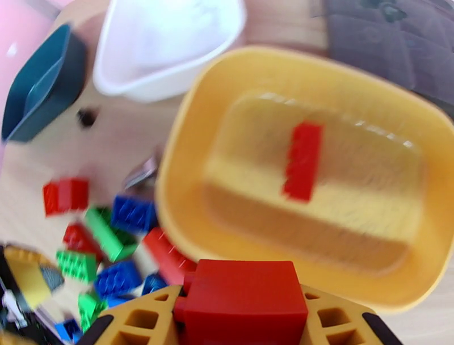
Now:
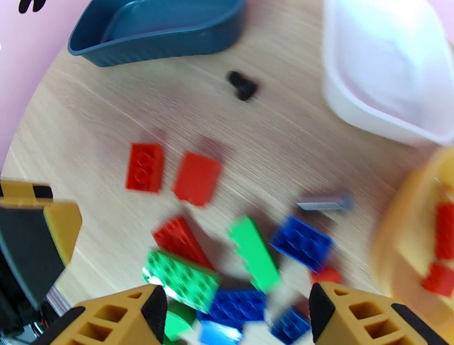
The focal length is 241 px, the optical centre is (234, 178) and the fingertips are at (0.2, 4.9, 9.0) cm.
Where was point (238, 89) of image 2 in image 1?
[82, 123]
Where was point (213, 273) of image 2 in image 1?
[92, 255]
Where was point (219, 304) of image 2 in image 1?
[99, 280]
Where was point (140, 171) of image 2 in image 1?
[49, 202]
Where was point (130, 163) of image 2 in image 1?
[44, 199]
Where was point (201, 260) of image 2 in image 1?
[88, 249]
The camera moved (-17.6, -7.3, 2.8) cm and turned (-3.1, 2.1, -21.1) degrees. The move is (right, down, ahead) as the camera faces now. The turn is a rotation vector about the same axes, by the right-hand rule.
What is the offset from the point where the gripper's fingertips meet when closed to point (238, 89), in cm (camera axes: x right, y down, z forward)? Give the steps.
Match in image 1: (82, 123)
Lens distortion: too large to triangulate
Estimated depth ≈ 22.1 cm
Right of the camera ≈ 0.4 cm
Down from the camera ≈ -8.6 cm
From the fingertips = (right, down, depth) − fingertips = (0.4, -8.6, 22.1) − (0.2, 4.9, 9.0) = (0.2, -13.5, 13.1) cm
Is that point where the fingertips would close? no
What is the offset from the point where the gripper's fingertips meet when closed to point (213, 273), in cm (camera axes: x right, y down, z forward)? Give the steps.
Match in image 1: (92, 255)
Lens distortion: too large to triangulate
Estimated depth ≈ 19.4 cm
Right of the camera ≈ -1.8 cm
Down from the camera ≈ 8.2 cm
From the fingertips = (right, down, depth) − fingertips = (-1.8, 8.2, 19.4) − (0.2, 4.9, 9.0) = (-2.0, 3.3, 10.4) cm
Is that point where the fingertips would close? no
